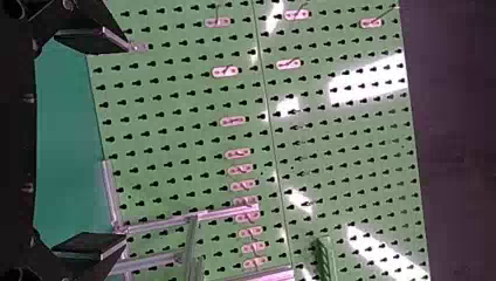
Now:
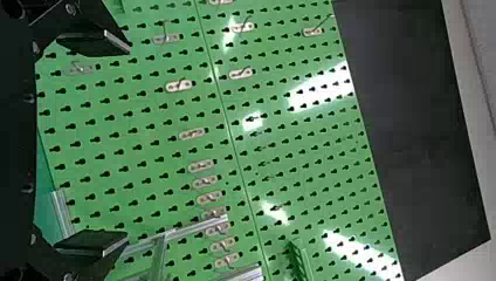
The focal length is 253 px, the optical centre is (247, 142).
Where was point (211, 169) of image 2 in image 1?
[247, 157]
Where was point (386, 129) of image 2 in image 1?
[438, 136]
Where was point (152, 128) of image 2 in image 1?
[195, 111]
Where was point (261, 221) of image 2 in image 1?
[290, 215]
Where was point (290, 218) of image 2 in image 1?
[321, 215]
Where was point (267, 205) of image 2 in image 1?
[298, 200]
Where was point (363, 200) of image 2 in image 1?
[400, 208]
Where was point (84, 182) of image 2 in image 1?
[130, 155]
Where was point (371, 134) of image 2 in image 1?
[420, 139]
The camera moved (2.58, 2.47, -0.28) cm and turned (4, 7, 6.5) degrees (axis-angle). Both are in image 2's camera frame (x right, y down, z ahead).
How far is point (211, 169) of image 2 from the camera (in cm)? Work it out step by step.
Match in image 1: (247, 157)
Lens distortion: small
Without the rotation = (247, 157) rotated by (-4, -7, -6.5) degrees = (219, 177)
Disparity in x = 219 - 211 = 8 px, too small to triangulate
Estimated depth ≈ 78.0 cm
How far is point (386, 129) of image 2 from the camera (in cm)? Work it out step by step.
Match in image 1: (438, 136)
Lens distortion: small
Without the rotation = (438, 136) rotated by (-4, -7, -6.5) degrees = (392, 135)
Disparity in x = 392 - 386 = 6 px, too small to triangulate
Estimated depth ≈ 105.5 cm
